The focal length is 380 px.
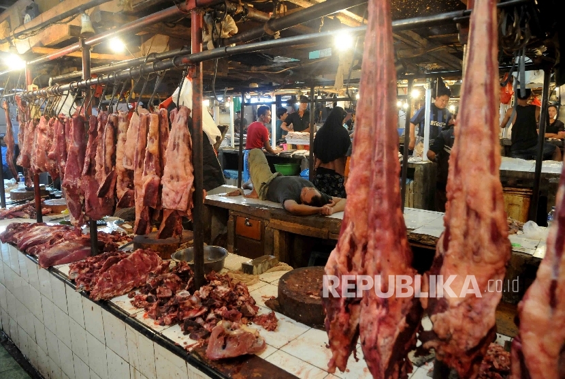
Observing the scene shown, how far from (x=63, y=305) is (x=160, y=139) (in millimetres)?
2055

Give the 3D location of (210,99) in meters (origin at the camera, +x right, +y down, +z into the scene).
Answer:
(-2.99, -3.75, 15.74)

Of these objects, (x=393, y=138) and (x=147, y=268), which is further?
(x=147, y=268)

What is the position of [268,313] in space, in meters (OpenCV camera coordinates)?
(-0.11, 0.94, 2.87)

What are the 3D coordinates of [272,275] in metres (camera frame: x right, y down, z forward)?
(-0.10, 0.83, 3.67)

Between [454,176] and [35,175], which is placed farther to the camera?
[35,175]

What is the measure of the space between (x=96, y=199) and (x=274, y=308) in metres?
2.21

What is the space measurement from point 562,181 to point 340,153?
7.16m

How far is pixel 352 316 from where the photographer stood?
163 cm

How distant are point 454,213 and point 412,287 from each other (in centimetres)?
34

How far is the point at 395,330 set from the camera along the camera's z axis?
146 centimetres

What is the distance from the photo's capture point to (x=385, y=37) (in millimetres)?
1420

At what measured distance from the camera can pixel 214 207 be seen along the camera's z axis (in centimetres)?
785

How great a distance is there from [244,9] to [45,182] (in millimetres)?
9417

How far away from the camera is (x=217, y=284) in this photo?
3.14 m

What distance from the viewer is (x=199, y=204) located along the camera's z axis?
9.85 ft

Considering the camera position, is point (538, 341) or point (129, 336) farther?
point (129, 336)

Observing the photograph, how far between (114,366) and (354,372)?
2107 millimetres

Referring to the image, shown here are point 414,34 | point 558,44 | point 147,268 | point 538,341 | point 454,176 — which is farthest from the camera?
point 414,34

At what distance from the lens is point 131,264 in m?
3.53

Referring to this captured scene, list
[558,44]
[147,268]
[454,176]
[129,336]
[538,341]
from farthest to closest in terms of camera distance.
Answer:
1. [147,268]
2. [129,336]
3. [558,44]
4. [454,176]
5. [538,341]

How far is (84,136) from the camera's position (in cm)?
413

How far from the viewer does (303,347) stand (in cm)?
247
